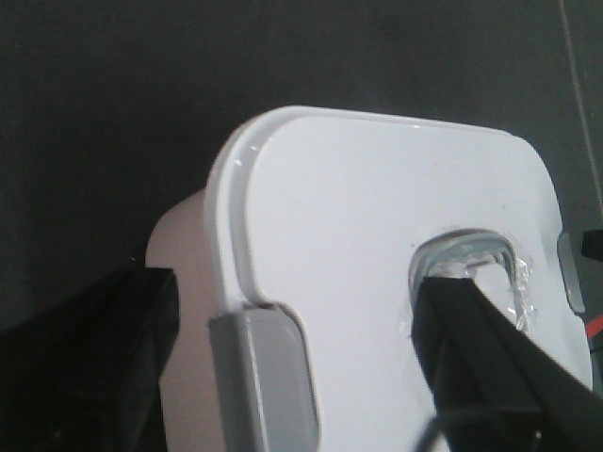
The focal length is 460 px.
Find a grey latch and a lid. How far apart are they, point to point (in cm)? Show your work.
Grey latch: at (264, 376), depth ~ 17.3 cm
Lid: at (376, 216), depth ~ 22.8 cm
Offset in the image plane ~ 7.8 cm
Depth offset = 22.8 - 17.3 = 5.5 cm
Total distance = sqrt(offset in the image plane**2 + depth offset**2) = sqrt(7.8**2 + 5.5**2) = 9.5 cm
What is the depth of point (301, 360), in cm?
18.4
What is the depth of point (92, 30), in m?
0.329
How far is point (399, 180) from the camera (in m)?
0.244
